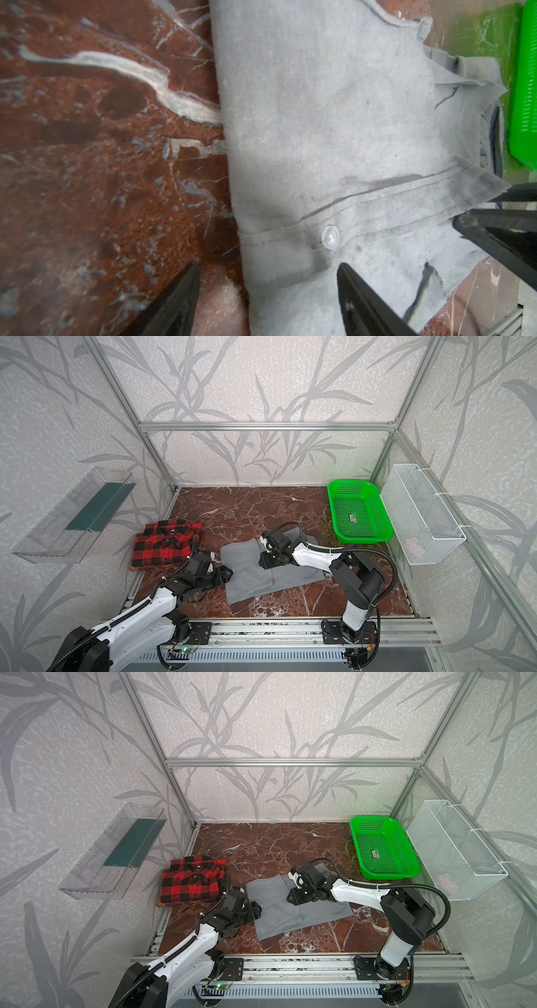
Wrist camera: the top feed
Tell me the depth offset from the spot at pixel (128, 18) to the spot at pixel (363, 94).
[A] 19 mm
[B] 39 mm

B

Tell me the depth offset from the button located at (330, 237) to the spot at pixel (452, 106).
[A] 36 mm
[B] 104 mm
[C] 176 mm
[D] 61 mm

B

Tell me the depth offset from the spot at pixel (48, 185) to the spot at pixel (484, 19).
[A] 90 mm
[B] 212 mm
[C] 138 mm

B

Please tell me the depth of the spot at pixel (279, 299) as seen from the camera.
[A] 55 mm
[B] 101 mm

B

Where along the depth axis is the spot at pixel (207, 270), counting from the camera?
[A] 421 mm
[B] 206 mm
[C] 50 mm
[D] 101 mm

D

